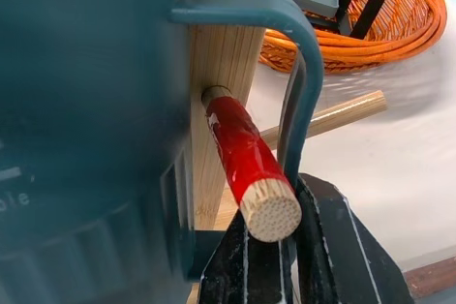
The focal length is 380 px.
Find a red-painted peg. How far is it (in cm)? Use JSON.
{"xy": [246, 166], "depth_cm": 7.2}
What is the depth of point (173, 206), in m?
0.09
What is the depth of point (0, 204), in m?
0.06
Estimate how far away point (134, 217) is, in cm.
7.5
